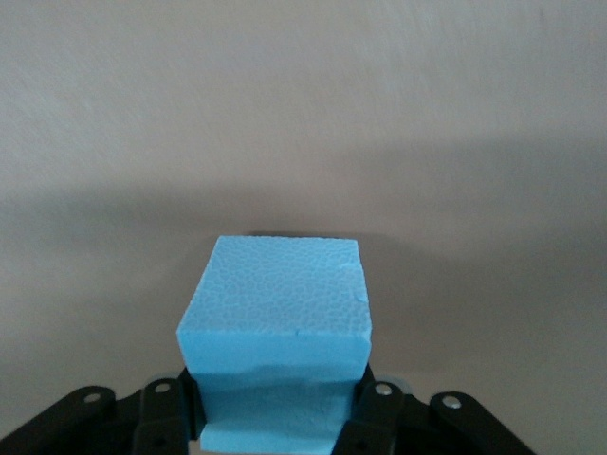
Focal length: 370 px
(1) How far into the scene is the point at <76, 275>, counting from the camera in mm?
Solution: 170 millimetres.
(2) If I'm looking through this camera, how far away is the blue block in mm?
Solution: 121 millimetres.
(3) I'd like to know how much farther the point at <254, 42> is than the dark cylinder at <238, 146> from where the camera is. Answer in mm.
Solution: Not in the image.
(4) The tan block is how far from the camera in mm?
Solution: No tan block in view.
